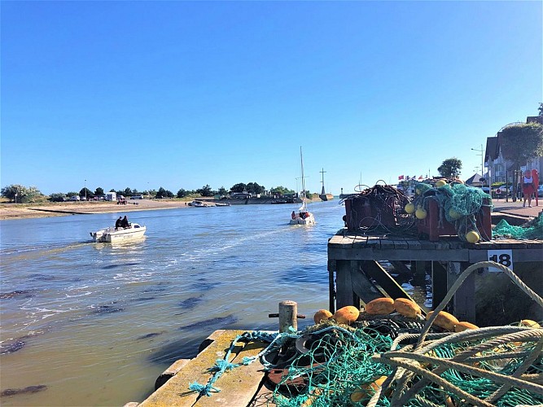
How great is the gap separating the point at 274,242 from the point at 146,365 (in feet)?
70.4

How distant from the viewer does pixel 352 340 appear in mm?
4207

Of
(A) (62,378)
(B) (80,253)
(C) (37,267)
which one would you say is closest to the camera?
(A) (62,378)

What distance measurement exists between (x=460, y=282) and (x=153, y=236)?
3462 cm

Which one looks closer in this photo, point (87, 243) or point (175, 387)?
point (175, 387)

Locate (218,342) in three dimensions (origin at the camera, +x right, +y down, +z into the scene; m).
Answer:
(-0.71, 1.86, 5.21)

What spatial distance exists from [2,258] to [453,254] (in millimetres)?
26861

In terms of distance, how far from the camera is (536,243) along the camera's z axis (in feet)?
18.4

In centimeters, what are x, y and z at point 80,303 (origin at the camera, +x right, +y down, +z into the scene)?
(-622, 324, 1269)

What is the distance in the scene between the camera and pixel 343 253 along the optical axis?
19.8 feet

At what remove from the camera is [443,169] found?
75.6 m

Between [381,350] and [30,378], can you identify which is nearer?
[381,350]

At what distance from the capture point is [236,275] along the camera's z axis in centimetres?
1609

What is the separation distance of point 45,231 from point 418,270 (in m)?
43.1

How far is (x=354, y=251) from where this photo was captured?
235 inches

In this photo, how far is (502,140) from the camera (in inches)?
1368

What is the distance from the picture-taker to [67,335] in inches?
373

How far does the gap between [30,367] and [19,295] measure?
7877 mm

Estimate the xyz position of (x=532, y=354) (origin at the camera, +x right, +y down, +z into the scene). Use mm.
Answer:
(1560, 904, 2336)

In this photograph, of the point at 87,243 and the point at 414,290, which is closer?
the point at 414,290

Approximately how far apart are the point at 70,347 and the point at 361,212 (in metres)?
6.99

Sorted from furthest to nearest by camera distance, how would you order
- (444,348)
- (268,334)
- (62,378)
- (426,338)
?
(62,378) → (268,334) → (426,338) → (444,348)

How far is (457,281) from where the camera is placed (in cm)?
279
